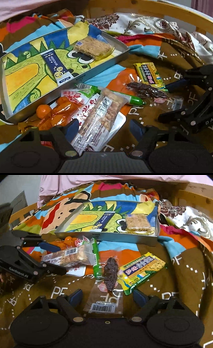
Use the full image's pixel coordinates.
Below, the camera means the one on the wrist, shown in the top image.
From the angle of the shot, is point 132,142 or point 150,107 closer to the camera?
point 132,142

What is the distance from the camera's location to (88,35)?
382 mm

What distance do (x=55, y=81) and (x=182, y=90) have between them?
293 millimetres

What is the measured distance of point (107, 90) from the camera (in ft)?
0.608

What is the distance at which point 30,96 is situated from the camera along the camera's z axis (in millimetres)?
218

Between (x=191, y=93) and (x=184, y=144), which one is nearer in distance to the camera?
(x=184, y=144)

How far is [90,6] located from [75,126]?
0.680 m

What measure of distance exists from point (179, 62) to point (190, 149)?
247 mm

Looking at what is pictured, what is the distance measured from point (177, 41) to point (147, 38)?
0.305 ft

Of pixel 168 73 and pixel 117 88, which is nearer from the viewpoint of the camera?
pixel 117 88

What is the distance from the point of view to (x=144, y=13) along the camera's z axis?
398 mm

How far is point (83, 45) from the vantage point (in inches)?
12.52

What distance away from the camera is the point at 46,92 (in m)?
0.230

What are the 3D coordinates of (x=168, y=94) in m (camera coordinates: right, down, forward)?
(0.127, 0.014, 0.204)

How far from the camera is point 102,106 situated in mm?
166

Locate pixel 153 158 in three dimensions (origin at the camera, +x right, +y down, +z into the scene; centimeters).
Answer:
(2.7, 4.0, 5.0)

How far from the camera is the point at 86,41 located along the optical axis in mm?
334
